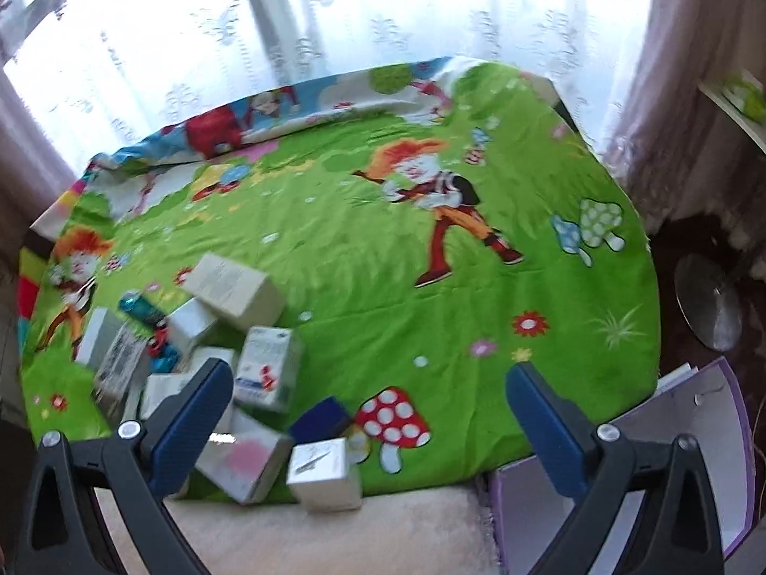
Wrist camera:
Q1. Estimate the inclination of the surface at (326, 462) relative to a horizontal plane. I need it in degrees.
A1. 34

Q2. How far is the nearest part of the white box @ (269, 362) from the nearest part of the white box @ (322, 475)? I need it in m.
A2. 0.038

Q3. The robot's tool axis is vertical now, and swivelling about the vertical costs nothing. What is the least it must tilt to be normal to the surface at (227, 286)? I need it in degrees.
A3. 2

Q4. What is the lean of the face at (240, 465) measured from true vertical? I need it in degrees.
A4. 89

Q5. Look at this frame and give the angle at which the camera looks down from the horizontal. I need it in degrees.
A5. 57

